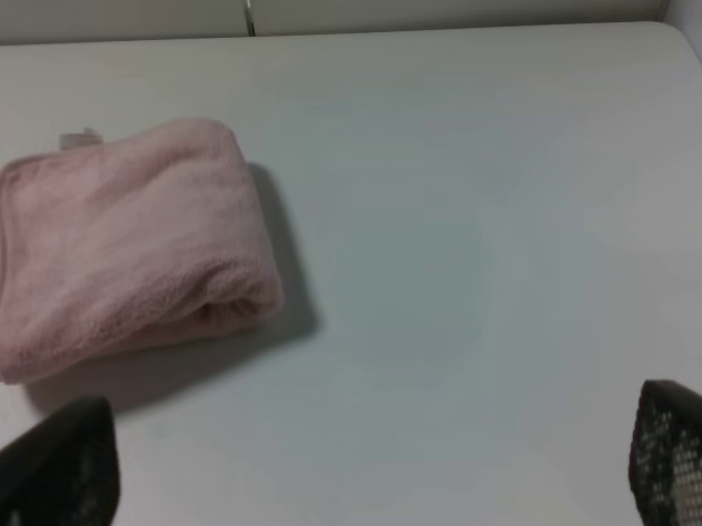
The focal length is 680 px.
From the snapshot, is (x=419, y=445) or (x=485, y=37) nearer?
(x=419, y=445)

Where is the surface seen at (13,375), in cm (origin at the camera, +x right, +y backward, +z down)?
(-18.8, -38.4, 6.3)

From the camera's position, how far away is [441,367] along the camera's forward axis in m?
0.432

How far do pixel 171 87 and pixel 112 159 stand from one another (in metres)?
0.178

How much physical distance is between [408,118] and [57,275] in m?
0.321

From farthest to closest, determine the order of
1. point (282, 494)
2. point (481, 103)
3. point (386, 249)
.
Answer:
1. point (481, 103)
2. point (386, 249)
3. point (282, 494)

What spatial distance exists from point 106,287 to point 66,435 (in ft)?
1.042

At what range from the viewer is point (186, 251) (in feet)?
1.338

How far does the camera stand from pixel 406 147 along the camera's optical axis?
56.9 cm

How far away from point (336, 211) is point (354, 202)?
0.017 metres

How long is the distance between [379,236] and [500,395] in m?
0.151

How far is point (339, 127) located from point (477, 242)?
169mm

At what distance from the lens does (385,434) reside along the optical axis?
0.403 meters

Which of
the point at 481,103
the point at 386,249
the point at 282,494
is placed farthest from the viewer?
the point at 481,103

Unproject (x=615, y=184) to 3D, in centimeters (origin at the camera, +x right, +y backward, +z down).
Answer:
(21.0, -54.0, -6.3)

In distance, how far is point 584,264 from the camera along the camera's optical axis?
487 mm

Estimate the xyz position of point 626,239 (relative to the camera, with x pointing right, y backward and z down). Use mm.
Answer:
(203, -502, -17)

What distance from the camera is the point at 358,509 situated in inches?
14.76

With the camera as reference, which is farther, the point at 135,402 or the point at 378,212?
the point at 378,212

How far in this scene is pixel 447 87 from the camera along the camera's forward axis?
2.041 feet

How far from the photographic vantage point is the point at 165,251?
40.8 centimetres

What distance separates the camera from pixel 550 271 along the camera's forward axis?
482mm

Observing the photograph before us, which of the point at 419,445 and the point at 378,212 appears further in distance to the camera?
the point at 378,212
